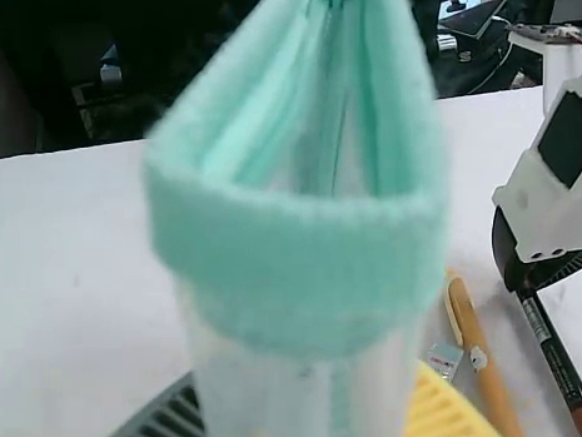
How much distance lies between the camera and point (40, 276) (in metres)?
0.355

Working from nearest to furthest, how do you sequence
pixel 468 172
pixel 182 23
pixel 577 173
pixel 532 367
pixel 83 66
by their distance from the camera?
pixel 577 173, pixel 532 367, pixel 468 172, pixel 182 23, pixel 83 66

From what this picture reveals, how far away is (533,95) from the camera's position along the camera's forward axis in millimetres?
526

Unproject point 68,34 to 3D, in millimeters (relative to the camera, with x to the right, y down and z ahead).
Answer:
(-528, -435, 1385)

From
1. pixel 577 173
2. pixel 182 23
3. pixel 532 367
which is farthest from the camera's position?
pixel 182 23

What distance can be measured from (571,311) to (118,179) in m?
0.324

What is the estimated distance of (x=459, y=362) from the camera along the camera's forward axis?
29.1 cm

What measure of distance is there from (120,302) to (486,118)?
0.343 meters

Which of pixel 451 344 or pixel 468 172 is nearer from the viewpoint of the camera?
pixel 451 344

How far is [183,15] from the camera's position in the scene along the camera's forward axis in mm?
734

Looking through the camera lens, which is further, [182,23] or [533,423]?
[182,23]

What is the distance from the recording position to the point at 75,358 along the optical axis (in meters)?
0.303

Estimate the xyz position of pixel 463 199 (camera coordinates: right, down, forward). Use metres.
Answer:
(0.124, -0.013, 0.403)

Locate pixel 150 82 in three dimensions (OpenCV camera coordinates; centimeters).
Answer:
(-19.1, -18.6, 78.9)

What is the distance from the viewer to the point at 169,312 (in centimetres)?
32.7

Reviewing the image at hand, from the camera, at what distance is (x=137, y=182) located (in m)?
0.431

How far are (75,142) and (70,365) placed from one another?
1.345 m

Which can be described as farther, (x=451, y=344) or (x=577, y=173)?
(x=451, y=344)

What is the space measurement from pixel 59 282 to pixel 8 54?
1.228 m

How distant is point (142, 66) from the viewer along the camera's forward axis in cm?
77.7

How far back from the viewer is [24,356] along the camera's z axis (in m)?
0.306

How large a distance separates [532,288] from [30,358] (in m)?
0.273
